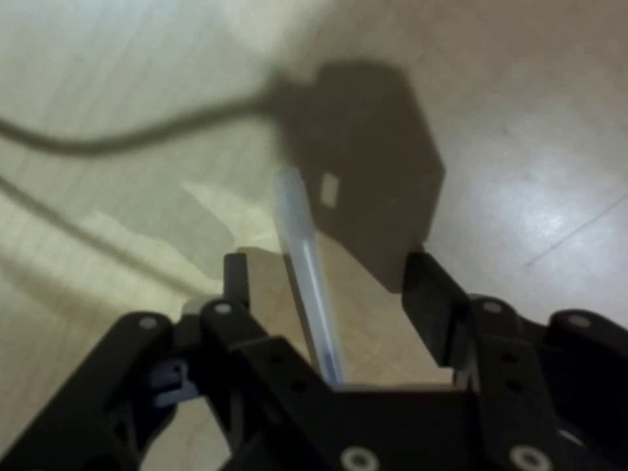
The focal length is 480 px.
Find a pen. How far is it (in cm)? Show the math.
Location: (307, 275)
Endpoints: (291, 281), (323, 274)
Size in the image = sqrt((323 - 291)^2 + (281 - 274)^2) = 33 px
Real size ≈ 1.2 cm
Distance from the camera = focal length * real size / size in the image = 480 * 1.2 / 33 = 17.5 cm
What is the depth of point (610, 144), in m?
0.15
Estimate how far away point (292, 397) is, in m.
0.09
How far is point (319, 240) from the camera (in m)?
0.17
